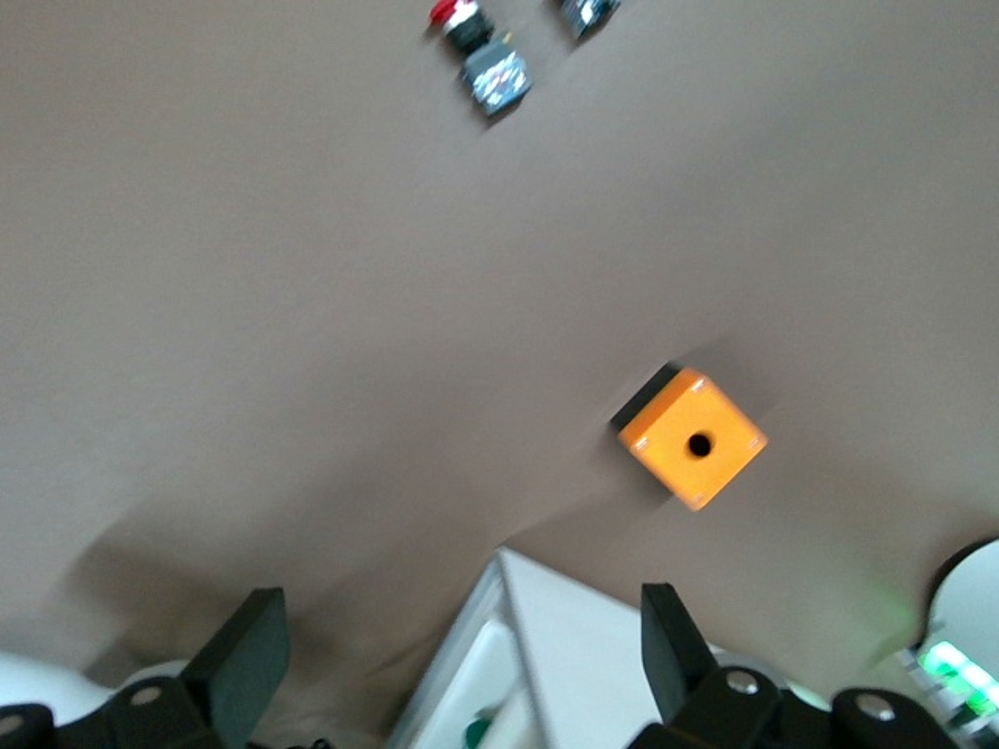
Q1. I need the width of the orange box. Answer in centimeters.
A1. 9.8 centimetres.

